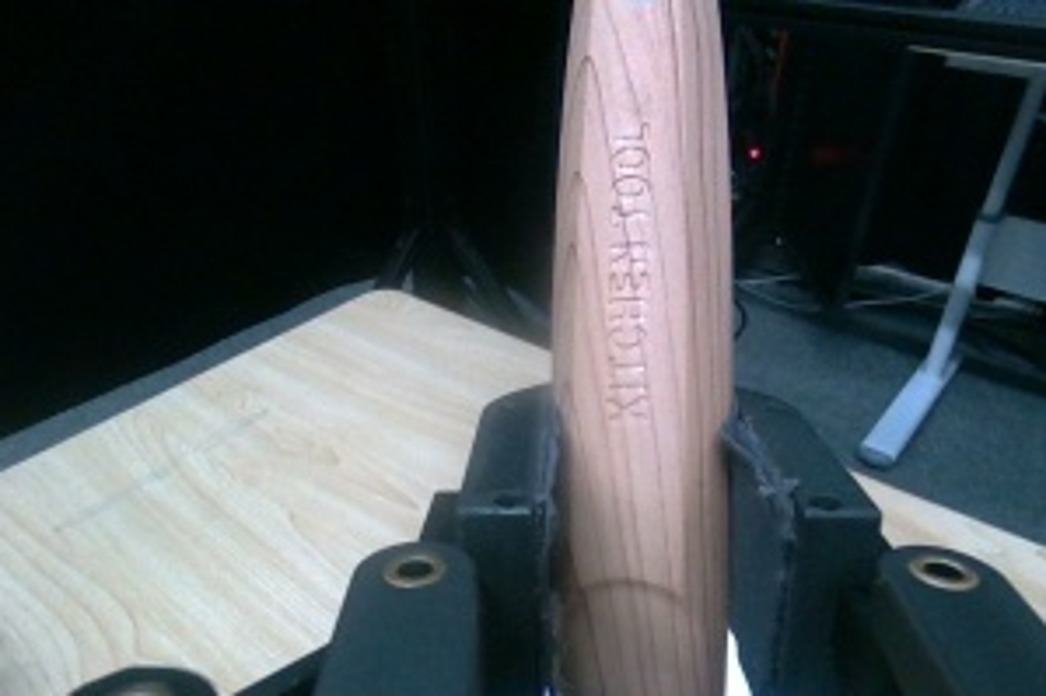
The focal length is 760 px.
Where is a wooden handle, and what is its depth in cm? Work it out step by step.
Pixel: (645, 375)
Endpoints: (557, 370), (729, 370)
Size in the image = 729 - 557 = 172 px
True size ≈ 2.1 cm
Distance = focal length * true size / size in the image = 760 * 2.1 / 172 = 9.3 cm
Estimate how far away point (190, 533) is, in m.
0.443
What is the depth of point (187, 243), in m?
1.355
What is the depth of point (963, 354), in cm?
165.5
